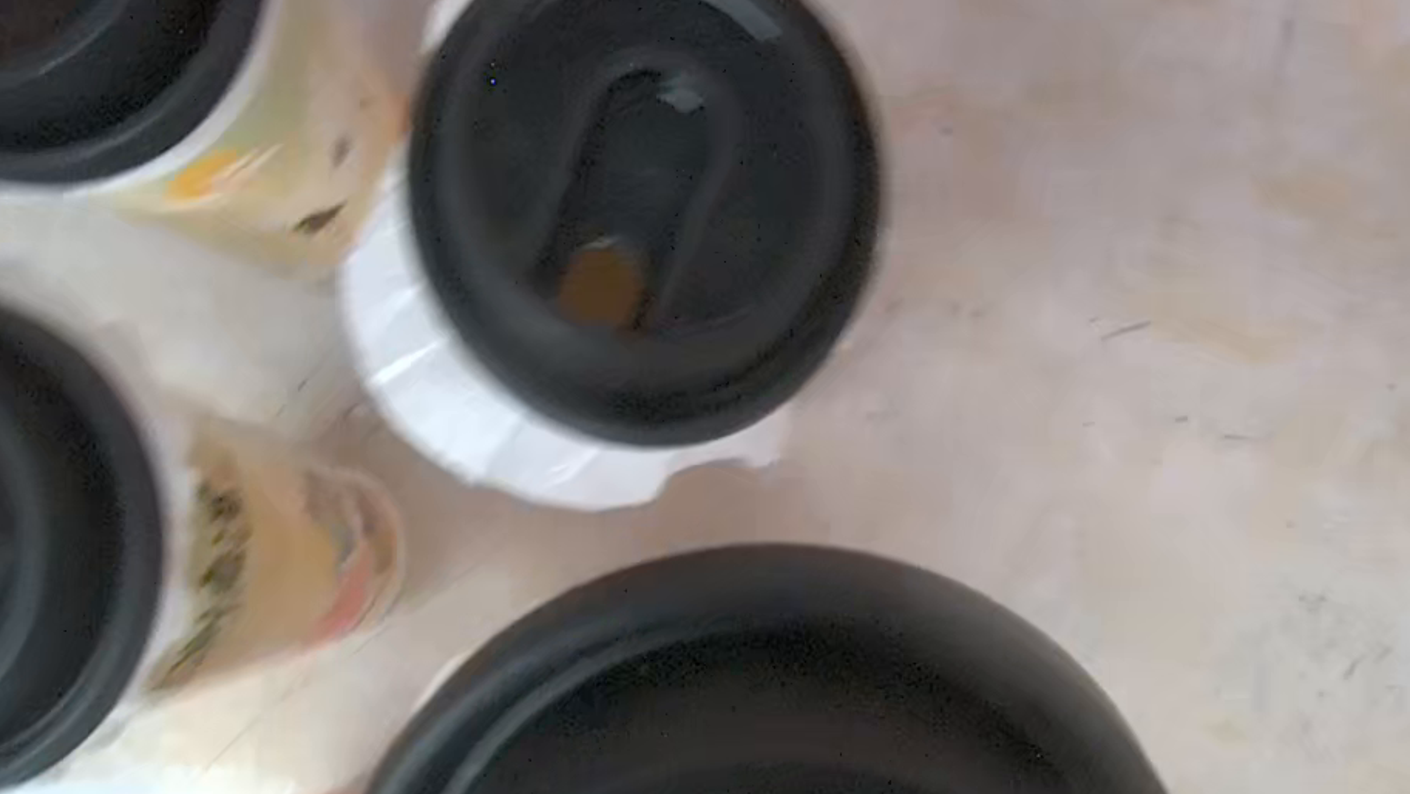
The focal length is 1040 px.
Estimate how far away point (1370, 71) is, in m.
0.37
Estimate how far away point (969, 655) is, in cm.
9.6
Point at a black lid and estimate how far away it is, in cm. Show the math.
Location: (647, 149)
Endpoints: (410, 187), (879, 187)
Apparent span = 879 - 410 = 469 px
Physical span ≈ 8.4 cm
Distance from the camera = focal length × physical span / apparent span = 1040 × 8.4 / 469 = 18.6 cm
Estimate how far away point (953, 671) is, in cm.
9.6
